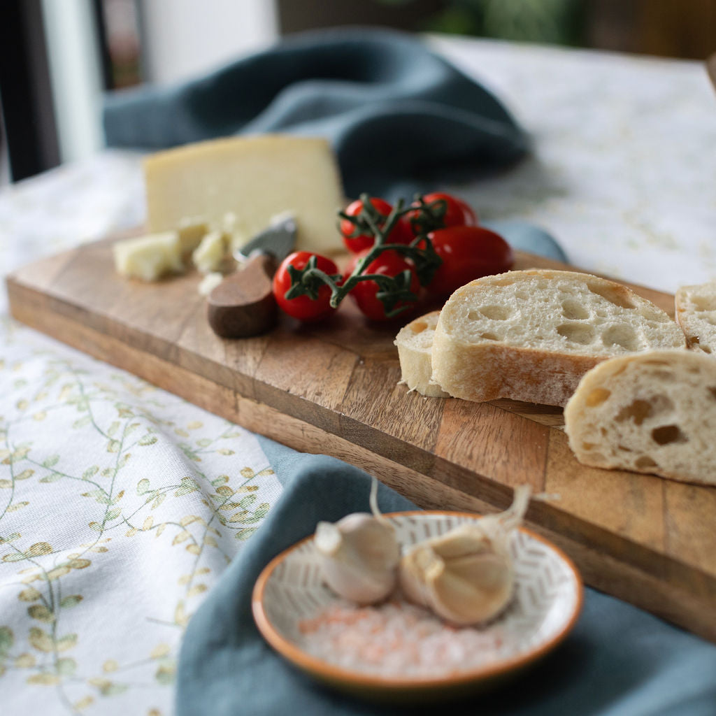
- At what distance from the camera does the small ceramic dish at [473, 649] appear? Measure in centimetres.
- 41.1 cm
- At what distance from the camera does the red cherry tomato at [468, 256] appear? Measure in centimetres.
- 61.0 cm
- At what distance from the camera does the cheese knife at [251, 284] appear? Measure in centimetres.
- 61.9 cm
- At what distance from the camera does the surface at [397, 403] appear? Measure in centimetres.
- 53.8 cm
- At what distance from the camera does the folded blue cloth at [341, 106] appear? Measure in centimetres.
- 91.4 cm
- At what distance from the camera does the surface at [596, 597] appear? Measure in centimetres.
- 45.9 cm
